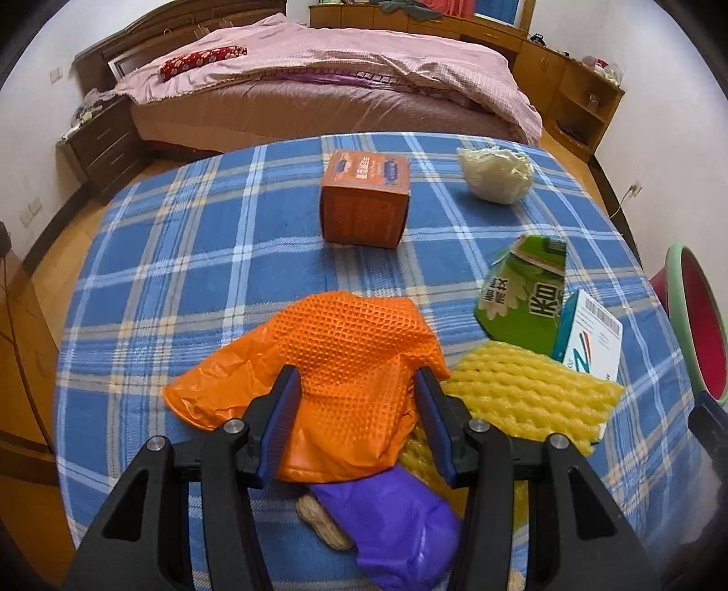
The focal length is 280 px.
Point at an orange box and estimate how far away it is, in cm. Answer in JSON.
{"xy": [365, 205], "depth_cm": 14.6}
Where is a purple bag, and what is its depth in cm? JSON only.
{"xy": [396, 531], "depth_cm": 6.6}
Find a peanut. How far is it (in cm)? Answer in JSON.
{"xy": [323, 529], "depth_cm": 8.6}
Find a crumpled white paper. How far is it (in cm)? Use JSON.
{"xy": [494, 176], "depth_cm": 18.0}
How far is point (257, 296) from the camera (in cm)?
15.3
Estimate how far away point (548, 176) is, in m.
0.246
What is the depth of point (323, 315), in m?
0.123
